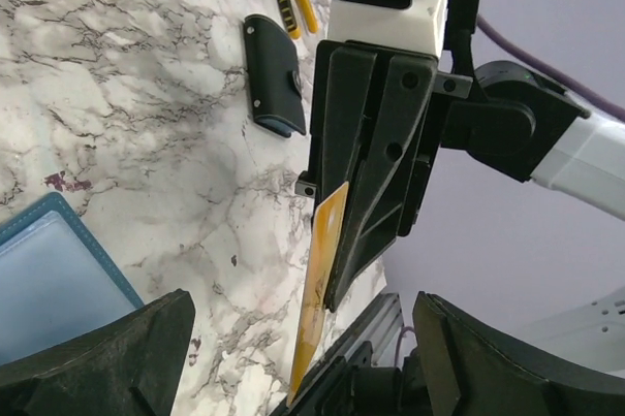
Input: Which one is the hand closer to, the black wallet seen at (273, 74) or the card seen at (319, 279)? Format: JSON
Output: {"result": "card"}
